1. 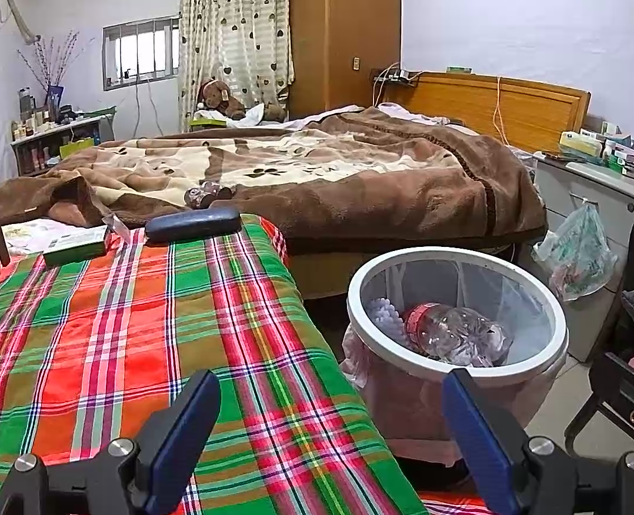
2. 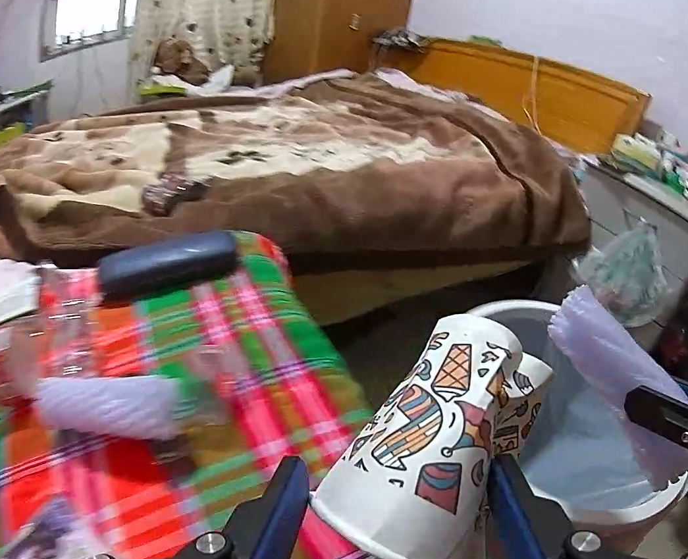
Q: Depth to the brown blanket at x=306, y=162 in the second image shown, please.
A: The brown blanket at x=306, y=162 in the second image shown sits about 878mm away.
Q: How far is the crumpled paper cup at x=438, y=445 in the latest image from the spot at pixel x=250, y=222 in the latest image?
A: I'd say 566mm.
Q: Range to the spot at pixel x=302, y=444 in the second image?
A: Somewhere near 227mm.
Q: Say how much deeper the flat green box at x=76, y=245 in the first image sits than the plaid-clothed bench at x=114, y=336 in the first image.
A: 144mm farther.
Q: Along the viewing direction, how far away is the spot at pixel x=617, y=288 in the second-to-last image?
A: Roughly 732mm from the viewpoint.
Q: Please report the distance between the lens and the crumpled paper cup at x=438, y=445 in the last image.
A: It's about 93mm away.
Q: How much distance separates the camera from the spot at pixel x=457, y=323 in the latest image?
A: Maybe 129mm.
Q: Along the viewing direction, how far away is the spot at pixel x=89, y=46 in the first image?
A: Depth: 1963mm.
